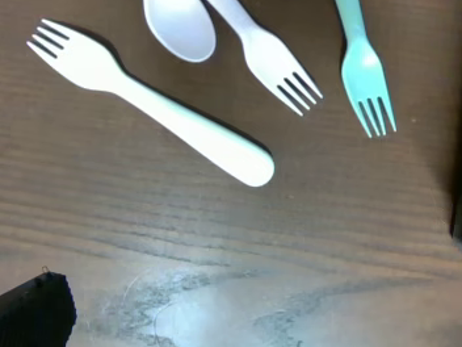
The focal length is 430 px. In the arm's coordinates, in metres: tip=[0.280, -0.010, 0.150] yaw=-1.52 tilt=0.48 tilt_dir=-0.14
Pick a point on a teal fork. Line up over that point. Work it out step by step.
Teal fork: at (362, 75)
Spot straight below the gripper: (234, 207)
Error right in the picture ~ 0.076 m
Error up in the picture ~ 0.080 m
Picture right, in the arm's axes = (cos(yaw), sin(yaw)) = (cos(-1.52), sin(-1.52)) = (0.051, -0.999)
Picture up, in the arm's axes = (-sin(yaw), cos(yaw)) = (0.999, 0.051)
Move = error right * picture right + error up * picture up = 0.076 * (0.051, -0.999) + 0.080 * (0.999, 0.051) = (0.084, -0.072) m
New position = tip + move = (0.280, -0.010) + (0.084, -0.072) = (0.364, -0.082) m
Distance to move = sqrt(0.084**2 + (-0.072)**2) = 0.111 m
Lined up before moving (within 0.02 m)? 0.111 >= 0.02, so no
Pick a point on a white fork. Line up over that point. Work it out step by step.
White fork: at (74, 54)
Spot straight below the gripper: (234, 207)
Error right in the picture ~ -0.094 m
Error up in the picture ~ 0.088 m
Picture right, in the arm's axes = (cos(yaw), sin(yaw)) = (cos(-1.52), sin(-1.52)) = (0.051, -0.999)
Picture up, in the arm's axes = (-sin(yaw), cos(yaw)) = (0.999, 0.051)
Move = error right * picture right + error up * picture up = -0.094 * (0.051, -0.999) + 0.088 * (0.999, 0.051) = (0.083, 0.098) m
New position = tip + move = (0.280, -0.010) + (0.083, 0.098) = (0.363, 0.088) m
Distance to move = sqrt(0.083**2 + 0.098**2) = 0.128 m
Lined up before moving (within 0.02 m)? 0.128 >= 0.02, so no
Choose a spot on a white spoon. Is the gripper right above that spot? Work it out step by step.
White spoon: at (179, 21)
Spot straight below the gripper: (234, 207)
Error right in the picture ~ -0.034 m
Error up in the picture ~ 0.108 m
Picture right, in the arm's axes = (cos(yaw), sin(yaw)) = (cos(-1.52), sin(-1.52)) = (0.051, -0.999)
Picture up, in the arm's axes = (-sin(yaw), cos(yaw)) = (0.999, 0.051)
Move = error right * picture right + error up * picture up = -0.034 * (0.051, -0.999) + 0.108 * (0.999, 0.051) = (0.106, 0.039) m
New position = tip + move = (0.280, -0.010) + (0.106, 0.039) = (0.386, 0.029) m
Distance to move = sqrt(0.106**2 + 0.039**2) = 0.113 m
Lined up (within 0.02 m)? 0.113 >= 0.02, so no
